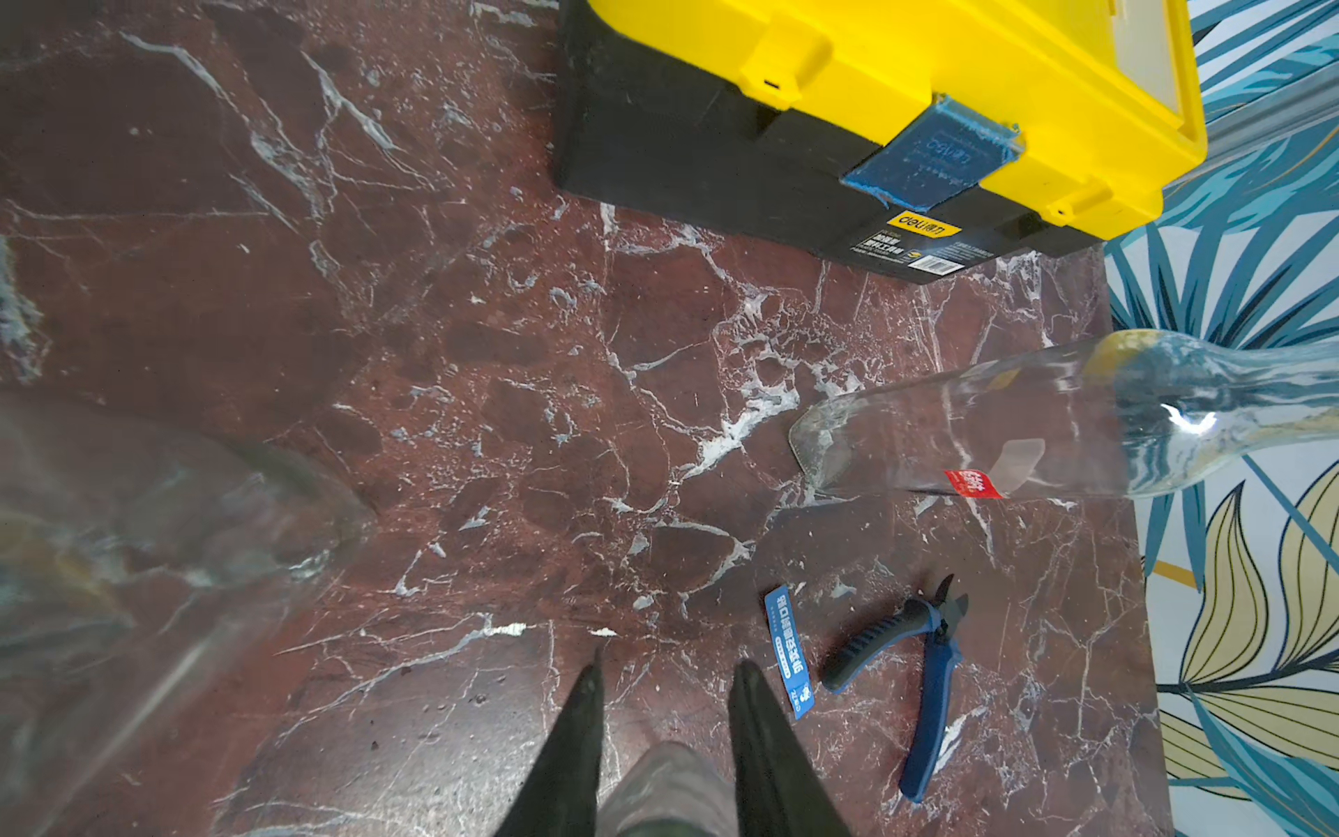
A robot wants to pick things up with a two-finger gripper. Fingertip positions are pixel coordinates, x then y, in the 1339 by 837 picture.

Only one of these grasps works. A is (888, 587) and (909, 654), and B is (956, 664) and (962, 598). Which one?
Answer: A

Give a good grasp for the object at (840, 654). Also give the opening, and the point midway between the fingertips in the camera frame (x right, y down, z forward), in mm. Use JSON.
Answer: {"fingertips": [[911, 647], [922, 580]], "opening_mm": 48, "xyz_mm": [196, 145, 369]}

